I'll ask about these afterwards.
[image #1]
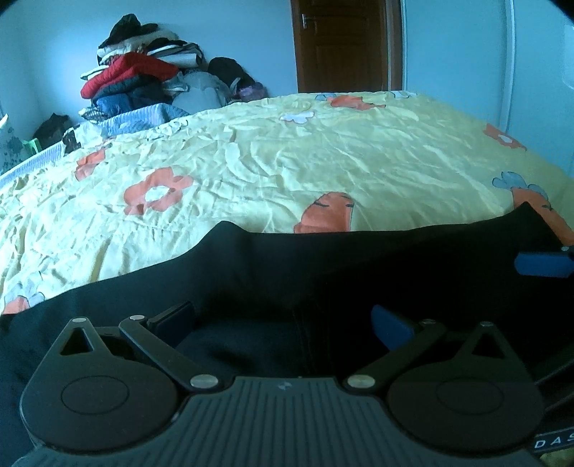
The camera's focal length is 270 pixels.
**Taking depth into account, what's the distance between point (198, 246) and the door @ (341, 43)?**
246.8cm

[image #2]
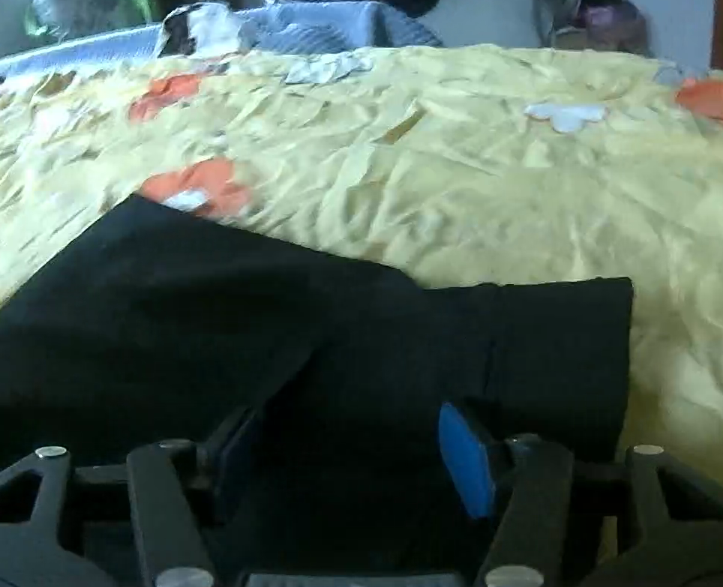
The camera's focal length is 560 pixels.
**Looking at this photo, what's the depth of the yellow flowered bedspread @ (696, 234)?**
24.0cm

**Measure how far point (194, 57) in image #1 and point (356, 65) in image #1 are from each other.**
139.8cm

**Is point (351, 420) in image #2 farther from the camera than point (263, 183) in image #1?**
nope

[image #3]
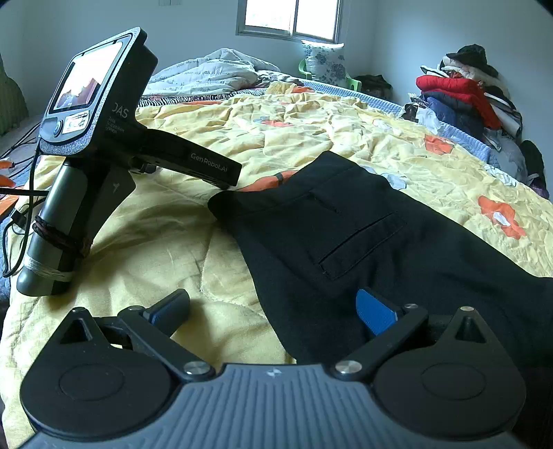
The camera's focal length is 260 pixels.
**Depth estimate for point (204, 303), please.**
14.0cm

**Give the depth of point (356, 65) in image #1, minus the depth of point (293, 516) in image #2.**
185.2cm

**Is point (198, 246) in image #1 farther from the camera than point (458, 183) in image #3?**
nope

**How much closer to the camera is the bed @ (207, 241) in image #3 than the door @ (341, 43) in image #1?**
166.7cm

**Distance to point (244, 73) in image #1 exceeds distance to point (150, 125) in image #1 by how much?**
108.8cm

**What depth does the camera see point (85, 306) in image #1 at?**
14.6cm

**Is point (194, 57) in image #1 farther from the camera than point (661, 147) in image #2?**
yep

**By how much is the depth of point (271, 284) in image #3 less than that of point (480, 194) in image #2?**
14.9cm

